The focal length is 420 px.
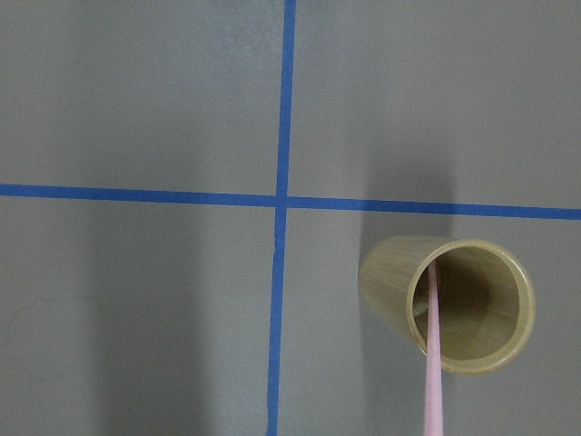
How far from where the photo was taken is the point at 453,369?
9.94 inches

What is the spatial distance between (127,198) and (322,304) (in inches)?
7.68

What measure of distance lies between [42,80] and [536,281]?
477 millimetres

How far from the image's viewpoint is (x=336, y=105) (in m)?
0.377

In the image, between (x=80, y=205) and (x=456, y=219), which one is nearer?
(x=80, y=205)

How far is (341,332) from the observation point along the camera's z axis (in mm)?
377

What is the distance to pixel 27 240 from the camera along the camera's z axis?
358 mm

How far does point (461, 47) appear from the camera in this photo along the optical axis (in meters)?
0.385

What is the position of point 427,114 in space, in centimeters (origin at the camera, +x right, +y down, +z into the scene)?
(12.4, -9.3, 38.3)

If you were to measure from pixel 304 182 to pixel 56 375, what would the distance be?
27.2 centimetres

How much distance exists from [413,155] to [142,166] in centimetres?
24.1

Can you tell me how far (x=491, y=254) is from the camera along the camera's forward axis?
26.2cm

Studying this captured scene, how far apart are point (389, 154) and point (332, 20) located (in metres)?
0.131

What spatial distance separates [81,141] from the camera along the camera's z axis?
36.1 centimetres

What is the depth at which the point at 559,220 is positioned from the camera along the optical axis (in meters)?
0.392

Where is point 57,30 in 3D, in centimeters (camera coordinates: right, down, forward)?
(-20.1, -16.0, 35.9)

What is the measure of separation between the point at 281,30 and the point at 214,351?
0.291 m

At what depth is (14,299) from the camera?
1.172 feet

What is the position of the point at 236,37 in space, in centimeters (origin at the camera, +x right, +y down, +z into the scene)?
(-4.9, -15.8, 37.1)
